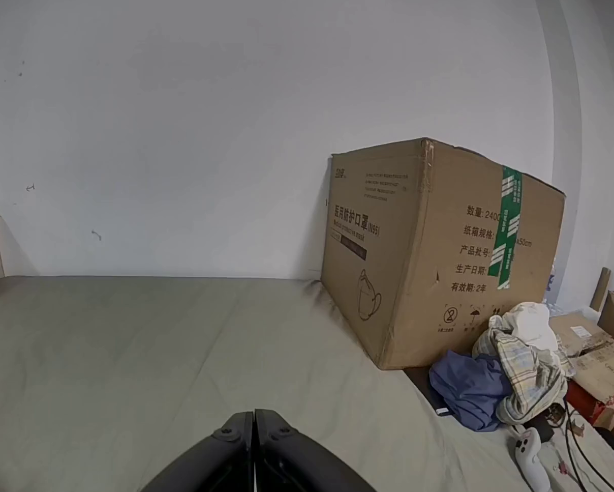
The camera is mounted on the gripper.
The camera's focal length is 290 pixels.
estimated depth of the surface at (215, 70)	92 centimeters
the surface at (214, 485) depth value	5 centimeters
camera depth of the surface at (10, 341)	44 centimeters
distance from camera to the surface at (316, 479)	6 centimeters
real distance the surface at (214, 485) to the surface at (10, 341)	83 centimeters
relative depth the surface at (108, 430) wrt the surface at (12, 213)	-50 centimeters
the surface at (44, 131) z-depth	79 centimeters
